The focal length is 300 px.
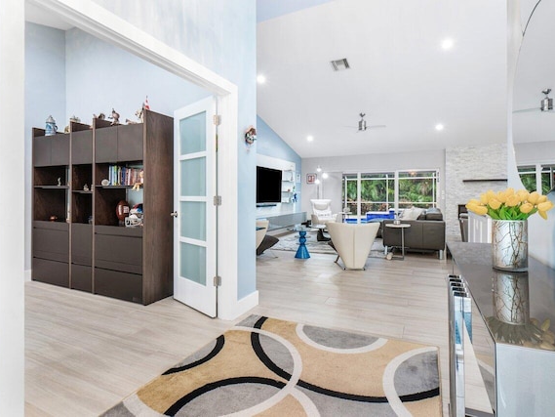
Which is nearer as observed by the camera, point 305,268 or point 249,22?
point 249,22

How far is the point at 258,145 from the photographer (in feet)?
26.5

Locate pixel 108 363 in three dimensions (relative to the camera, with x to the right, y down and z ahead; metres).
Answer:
(-1.12, 1.03, 2.03)

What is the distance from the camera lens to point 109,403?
1.63 metres

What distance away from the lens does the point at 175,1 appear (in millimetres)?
2066

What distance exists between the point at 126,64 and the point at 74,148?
1.33 m

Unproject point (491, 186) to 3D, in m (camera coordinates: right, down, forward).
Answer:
(6.02, -0.63, 8.31)

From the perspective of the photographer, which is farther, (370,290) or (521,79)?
(370,290)

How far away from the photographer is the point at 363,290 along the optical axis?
351 centimetres

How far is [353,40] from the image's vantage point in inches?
199

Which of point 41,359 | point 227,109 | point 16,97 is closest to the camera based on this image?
point 16,97

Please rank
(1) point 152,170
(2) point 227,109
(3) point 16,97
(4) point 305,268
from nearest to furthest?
(3) point 16,97, (2) point 227,109, (1) point 152,170, (4) point 305,268

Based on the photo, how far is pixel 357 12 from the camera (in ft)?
14.8

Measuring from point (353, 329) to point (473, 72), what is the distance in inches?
216

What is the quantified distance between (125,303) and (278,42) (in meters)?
4.73

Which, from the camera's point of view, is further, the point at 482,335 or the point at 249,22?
the point at 249,22

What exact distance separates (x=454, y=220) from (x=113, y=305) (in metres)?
8.89

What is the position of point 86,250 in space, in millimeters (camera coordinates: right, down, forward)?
(-2232, 491, 3589)

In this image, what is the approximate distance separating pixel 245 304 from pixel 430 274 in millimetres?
2752

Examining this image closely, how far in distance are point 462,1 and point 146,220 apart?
198 inches

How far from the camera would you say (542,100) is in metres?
1.24

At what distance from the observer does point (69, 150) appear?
149 inches

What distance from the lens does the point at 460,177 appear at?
864 cm
